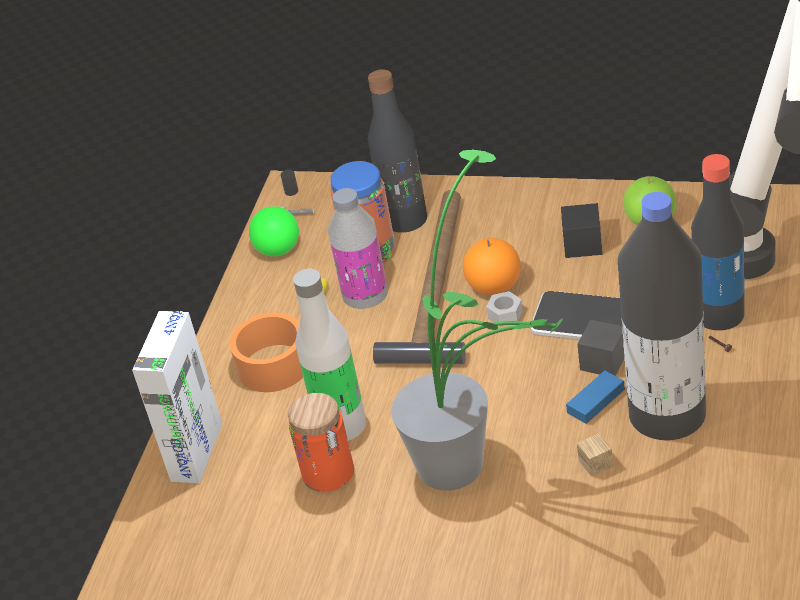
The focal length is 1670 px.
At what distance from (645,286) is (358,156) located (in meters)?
1.916

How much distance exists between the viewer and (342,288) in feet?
6.952

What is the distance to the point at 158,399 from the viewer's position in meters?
1.849

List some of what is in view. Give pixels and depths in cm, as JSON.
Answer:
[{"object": "ball", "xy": [273, 231], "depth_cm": 218.3}]

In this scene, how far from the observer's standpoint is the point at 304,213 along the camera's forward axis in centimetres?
228.1

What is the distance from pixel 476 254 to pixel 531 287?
8.9 cm

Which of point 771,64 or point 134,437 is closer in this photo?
point 771,64

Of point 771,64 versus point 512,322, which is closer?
point 512,322

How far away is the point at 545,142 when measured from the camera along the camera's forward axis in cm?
354.0

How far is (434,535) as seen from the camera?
5.996 feet

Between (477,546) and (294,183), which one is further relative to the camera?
(294,183)

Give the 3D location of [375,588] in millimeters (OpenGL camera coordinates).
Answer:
(-26, -309, -1784)

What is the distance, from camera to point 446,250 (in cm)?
215.6

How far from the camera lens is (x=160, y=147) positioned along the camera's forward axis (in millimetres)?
3729

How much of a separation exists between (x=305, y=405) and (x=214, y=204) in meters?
1.744

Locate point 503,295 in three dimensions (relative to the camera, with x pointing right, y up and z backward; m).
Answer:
(0.129, 0.006, -2.075)

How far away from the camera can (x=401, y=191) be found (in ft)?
7.162

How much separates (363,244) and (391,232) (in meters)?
0.121
